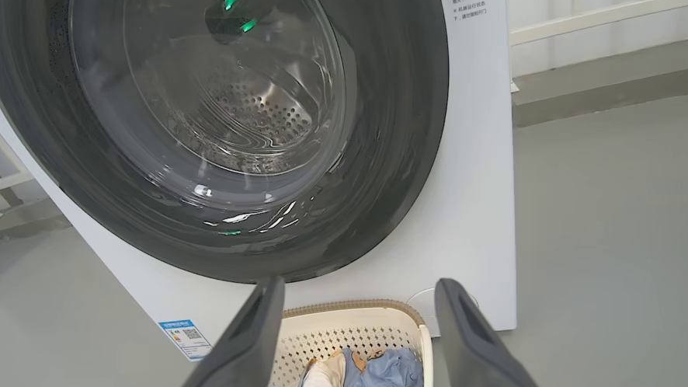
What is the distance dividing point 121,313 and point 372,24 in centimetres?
88.9

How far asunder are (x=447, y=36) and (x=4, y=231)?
167.9 centimetres

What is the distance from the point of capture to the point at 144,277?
56.8 cm

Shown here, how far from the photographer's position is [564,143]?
3.294 ft

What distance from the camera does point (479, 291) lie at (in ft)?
1.685

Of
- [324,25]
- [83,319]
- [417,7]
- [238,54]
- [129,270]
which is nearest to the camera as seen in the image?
[417,7]

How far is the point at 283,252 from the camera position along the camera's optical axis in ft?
1.534

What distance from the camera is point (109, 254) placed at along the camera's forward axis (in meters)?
0.552

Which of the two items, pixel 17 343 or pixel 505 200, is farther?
pixel 17 343

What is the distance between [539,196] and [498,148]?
1.671 ft

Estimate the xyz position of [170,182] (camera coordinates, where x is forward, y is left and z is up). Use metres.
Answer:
(0.483, 0.216, 0.013)

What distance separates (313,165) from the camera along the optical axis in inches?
18.18

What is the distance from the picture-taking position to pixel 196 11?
405 millimetres

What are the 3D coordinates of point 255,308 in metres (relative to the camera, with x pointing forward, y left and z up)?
(0.090, 0.021, -0.028)

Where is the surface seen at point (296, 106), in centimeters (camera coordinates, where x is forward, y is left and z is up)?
(45.3, 5.4, 9.9)

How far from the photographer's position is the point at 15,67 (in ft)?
1.297

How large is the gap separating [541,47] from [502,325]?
41.09 inches

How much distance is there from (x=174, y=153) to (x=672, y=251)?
777 mm

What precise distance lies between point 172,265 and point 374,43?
1.225ft

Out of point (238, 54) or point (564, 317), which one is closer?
point (238, 54)

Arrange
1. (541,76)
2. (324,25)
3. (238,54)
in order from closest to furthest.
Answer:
1. (324,25)
2. (238,54)
3. (541,76)

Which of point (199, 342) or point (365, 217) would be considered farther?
point (199, 342)

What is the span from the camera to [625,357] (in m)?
0.487
